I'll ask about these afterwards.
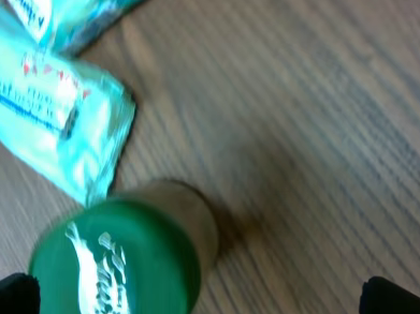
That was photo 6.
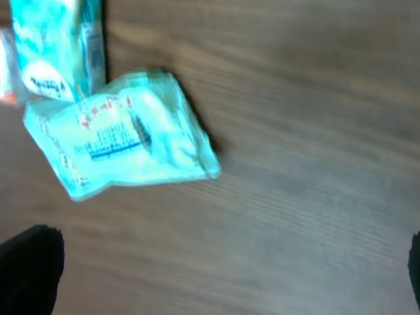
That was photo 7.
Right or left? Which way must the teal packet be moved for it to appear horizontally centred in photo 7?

right

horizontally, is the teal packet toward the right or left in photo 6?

left

